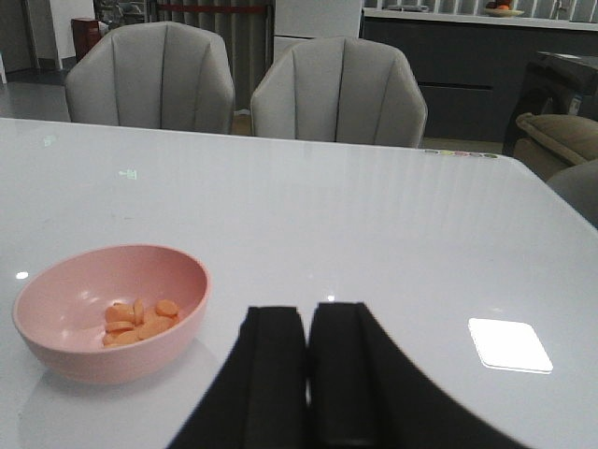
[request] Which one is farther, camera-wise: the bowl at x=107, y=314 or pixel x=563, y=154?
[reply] Pixel x=563, y=154 is further.
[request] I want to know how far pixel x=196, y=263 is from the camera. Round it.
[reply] Somewhere near 0.38 m.
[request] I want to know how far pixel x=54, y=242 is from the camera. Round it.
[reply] Its depth is about 0.51 m.
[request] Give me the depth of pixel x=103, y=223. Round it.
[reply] About 0.56 m.
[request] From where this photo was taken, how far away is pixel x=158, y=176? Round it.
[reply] The camera is 0.70 m from pixel x=158, y=176.
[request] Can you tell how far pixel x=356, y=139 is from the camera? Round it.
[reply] It's about 1.32 m away.
